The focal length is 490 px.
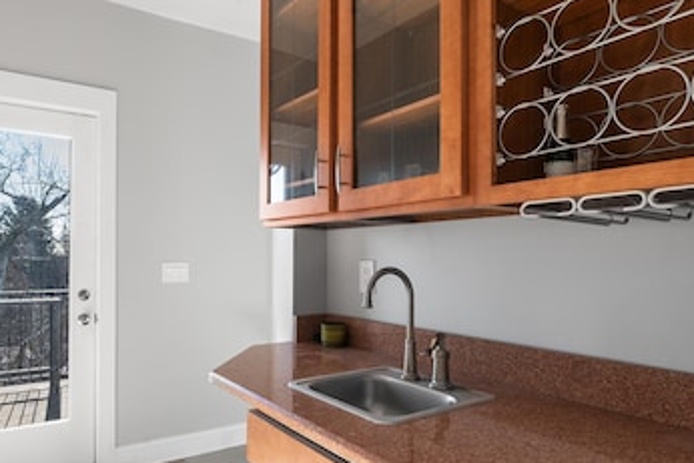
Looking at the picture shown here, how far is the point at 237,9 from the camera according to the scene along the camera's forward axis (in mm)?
2876

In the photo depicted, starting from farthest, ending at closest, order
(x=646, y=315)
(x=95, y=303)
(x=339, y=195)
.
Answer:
(x=95, y=303) > (x=339, y=195) > (x=646, y=315)

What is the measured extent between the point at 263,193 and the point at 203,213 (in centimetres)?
130

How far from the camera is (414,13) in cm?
133

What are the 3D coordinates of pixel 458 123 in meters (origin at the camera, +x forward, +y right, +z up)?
(1.15, 0.23, 0.24)

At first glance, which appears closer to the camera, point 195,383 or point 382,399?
point 382,399

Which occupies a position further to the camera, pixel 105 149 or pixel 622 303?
pixel 105 149

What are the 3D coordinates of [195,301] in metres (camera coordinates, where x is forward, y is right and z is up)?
(2.92, -0.95, -0.44)

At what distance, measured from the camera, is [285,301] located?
2020 mm

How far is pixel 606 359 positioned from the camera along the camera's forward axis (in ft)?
4.00

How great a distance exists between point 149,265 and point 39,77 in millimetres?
1150

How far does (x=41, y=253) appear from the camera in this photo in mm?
2401

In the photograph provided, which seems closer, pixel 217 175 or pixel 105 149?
pixel 105 149

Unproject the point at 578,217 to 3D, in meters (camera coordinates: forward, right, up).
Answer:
(1.18, 0.50, 0.03)

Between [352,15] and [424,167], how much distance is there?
57 centimetres

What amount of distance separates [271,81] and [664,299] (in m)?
1.37

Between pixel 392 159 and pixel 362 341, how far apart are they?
785mm

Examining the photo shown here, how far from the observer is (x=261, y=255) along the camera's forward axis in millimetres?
3228

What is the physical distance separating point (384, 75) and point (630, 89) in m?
0.58

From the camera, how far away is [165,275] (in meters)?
2.80

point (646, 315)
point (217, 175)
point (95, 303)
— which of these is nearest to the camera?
point (646, 315)

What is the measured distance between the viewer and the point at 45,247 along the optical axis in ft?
7.93

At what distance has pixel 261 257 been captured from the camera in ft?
10.6
